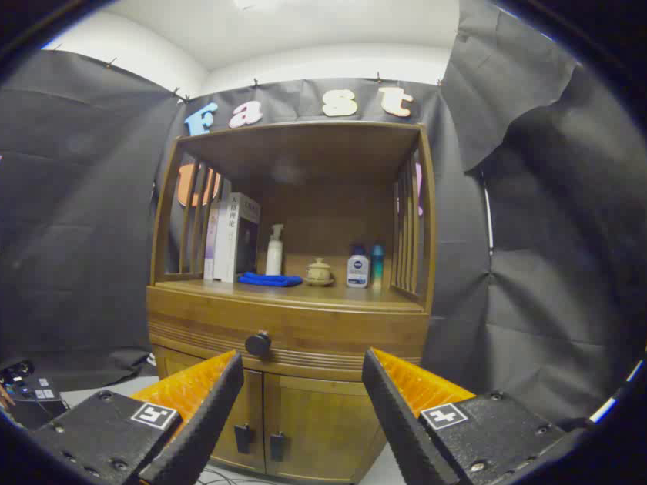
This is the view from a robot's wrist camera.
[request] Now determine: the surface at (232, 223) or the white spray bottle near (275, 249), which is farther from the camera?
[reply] The white spray bottle near (275, 249), I'd say.
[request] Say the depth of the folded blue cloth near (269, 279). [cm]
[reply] Maybe 61.3 centimeters.
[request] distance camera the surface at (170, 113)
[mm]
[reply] About 1240 millimeters from the camera.
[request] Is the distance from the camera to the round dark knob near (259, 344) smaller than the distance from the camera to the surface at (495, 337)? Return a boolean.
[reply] True
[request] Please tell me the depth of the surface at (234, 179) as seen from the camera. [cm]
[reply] Approximately 77.5 centimeters.
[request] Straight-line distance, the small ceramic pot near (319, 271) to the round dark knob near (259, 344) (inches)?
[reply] roughly 13.7 inches
